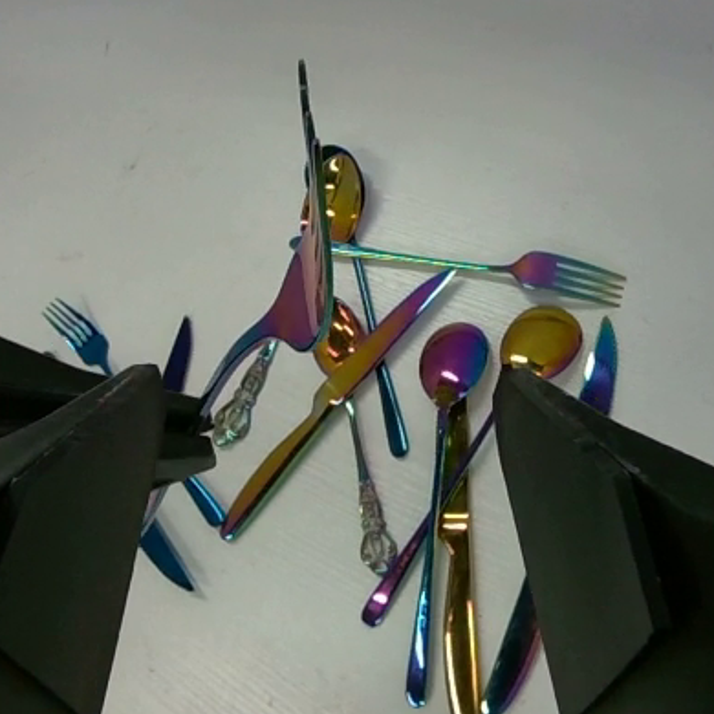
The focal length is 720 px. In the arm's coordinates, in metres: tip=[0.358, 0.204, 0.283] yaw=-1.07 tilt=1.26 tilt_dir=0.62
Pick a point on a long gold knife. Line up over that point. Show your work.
Long gold knife: at (370, 352)
Going straight down, the gripper lands at: (510, 500)
Offset right in the image ≈ -0.074 m
Offset up in the image ≈ 0.088 m
Image right, in the arm's axes = (cos(yaw), sin(yaw)) = (cos(-1.07), sin(-1.07)) = (0.480, -0.877)
Image up, in the arm's axes = (-sin(yaw), cos(yaw)) = (0.877, 0.480)
Move = offset right × image right + offset up × image up = -0.074 × (0.480, -0.877) + 0.088 × (0.877, 0.480) = (0.042, 0.107) m
Goal = tip + move = (0.358, 0.204) + (0.042, 0.107) = (0.400, 0.311) m
Length of the move = √(0.042² + 0.107²) = 0.115 m
Lined up already (within 0.02 m)? 0.115 ≥ 0.02, so no
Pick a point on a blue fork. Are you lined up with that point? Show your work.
Blue fork: at (81, 334)
Going straight down, the gripper lands at: (510, 500)
Offset right in the image ≈ -0.301 m
Offset up in the image ≈ 0.127 m
Image right, in the arm's axes = (cos(yaw), sin(yaw)) = (cos(-1.07), sin(-1.07)) = (0.480, -0.877)
Image up, in the arm's axes = (-sin(yaw), cos(yaw)) = (0.877, 0.480)
Move = offset right × image right + offset up × image up = -0.301 × (0.480, -0.877) + 0.127 × (0.877, 0.480) = (-0.033, 0.325) m
Goal = tip + move = (0.358, 0.204) + (-0.033, 0.325) = (0.325, 0.529) m
Length of the move = √((-0.033)² + 0.325²) = 0.327 m
Lined up (within 0.02 m)? 0.327 ≥ 0.02, so no
